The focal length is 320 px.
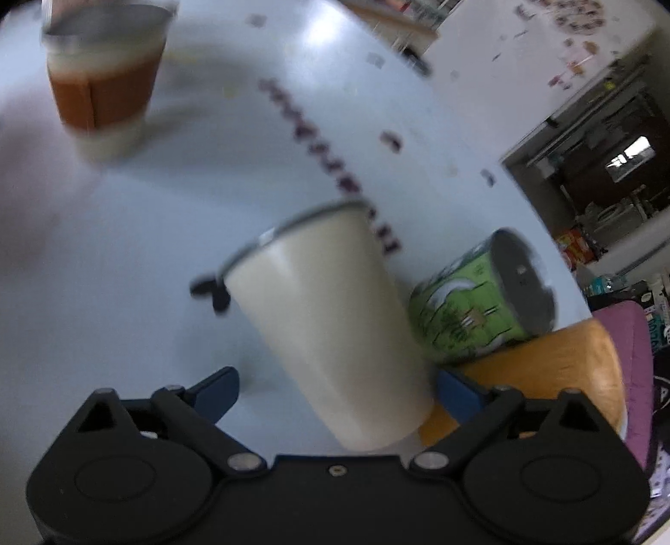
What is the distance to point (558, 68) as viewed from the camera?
55.84 inches

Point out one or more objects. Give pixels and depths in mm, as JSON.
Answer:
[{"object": "cream steel cup", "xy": [334, 319], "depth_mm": 108}, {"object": "white table", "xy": [205, 186], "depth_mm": 193}, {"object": "green printed tin", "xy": [467, 311], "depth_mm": 168}]

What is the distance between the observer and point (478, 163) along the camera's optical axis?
15.48 inches

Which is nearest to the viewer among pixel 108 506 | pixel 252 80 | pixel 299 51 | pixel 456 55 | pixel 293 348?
pixel 108 506

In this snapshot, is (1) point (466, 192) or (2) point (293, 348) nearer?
(2) point (293, 348)

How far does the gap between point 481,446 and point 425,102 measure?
466 millimetres

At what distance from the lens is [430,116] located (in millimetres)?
391

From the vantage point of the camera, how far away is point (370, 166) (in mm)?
275

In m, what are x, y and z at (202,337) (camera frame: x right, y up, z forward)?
(-0.069, -0.033, 0.154)

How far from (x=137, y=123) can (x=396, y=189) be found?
0.713 feet

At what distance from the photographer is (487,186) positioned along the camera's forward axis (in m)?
0.373

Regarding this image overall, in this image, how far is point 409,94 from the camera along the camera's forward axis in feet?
1.309

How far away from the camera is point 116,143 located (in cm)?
15.5

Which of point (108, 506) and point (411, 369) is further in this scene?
point (411, 369)

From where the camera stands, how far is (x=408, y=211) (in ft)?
0.887

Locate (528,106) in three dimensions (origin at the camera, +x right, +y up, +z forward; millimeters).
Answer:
(1348, 1196, 1730)

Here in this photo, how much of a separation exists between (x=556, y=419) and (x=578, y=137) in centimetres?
408.6

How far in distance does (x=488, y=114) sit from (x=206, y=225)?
2.486 m
